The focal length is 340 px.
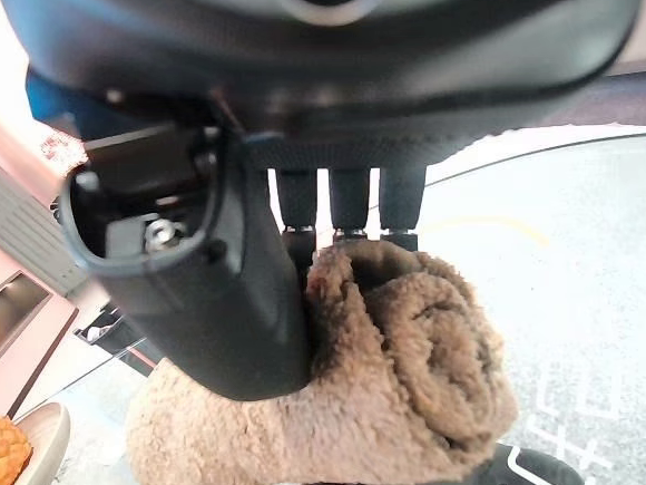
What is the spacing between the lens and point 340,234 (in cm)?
13.9

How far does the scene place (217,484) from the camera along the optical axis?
0.127m

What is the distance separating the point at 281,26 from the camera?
1.85 inches

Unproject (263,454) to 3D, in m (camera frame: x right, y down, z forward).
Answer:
(-0.020, 0.069, 0.106)

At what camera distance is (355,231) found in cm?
13.7

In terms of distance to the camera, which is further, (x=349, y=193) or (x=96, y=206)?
(x=349, y=193)

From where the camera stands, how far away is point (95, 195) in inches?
2.36

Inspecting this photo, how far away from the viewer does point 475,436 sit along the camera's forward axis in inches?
3.36

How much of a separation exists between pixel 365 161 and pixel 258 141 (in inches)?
1.01

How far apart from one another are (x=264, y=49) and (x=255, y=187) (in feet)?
0.086

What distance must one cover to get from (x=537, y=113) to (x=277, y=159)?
50mm

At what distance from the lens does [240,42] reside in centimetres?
4.9

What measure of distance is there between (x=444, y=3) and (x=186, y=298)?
0.059 metres

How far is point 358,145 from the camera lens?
0.071m

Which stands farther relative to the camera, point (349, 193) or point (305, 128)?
point (349, 193)

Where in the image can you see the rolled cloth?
(407,362)

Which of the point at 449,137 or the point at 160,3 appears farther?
the point at 449,137

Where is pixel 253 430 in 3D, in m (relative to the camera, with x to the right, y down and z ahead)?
(-0.023, 0.061, 0.107)
